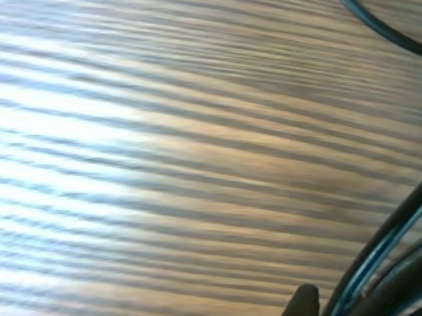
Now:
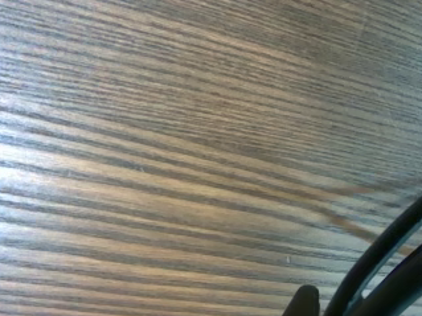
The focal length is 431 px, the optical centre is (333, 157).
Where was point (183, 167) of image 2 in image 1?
[227, 111]
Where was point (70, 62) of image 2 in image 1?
[102, 1]
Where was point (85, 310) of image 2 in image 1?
[147, 265]
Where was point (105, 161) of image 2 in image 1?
[149, 108]
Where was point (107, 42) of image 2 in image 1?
out of view
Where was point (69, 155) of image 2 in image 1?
[114, 102]
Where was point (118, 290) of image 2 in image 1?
[177, 245]
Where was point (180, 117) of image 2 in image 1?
[218, 55]
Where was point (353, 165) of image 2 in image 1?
[415, 104]
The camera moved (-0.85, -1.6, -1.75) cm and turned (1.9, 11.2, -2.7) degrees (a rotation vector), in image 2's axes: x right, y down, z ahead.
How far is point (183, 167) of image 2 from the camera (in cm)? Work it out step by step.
Match in image 1: (227, 111)
Lens distortion: small
With the camera's turn undone = (227, 111) rotated by (-1.9, -11.2, 2.7) degrees = (135, 115)
Shift in y = 115 - 167 = -52 px
Pixels from centre = 115 - 157 = -42 px
Depth = (focal length × move down - pixels from centre × move ahead) / shift = (431 × (-1.6) - (-42) × (-1.75)) / (-52) = (-689.6 - 73.5) / (-52) = -763.1 / (-52) = 14.7 cm
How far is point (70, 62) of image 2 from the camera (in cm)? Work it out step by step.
Match in image 1: (102, 1)
Lens distortion: small
With the camera's turn undone = (102, 1) rotated by (-1.9, -11.2, 2.7) degrees = (-8, -17)
Shift in y = -17 - 62 = -79 px
Pixels from centre = -17 - 157 = -174 px
Depth = (focal length × move down - pixels from centre × move ahead) / shift = (431 × (-1.6) - (-174) × (-1.75)) / (-79) = (-689.6 - 304.5) / (-79) = -994.1 / (-79) = 12.6 cm
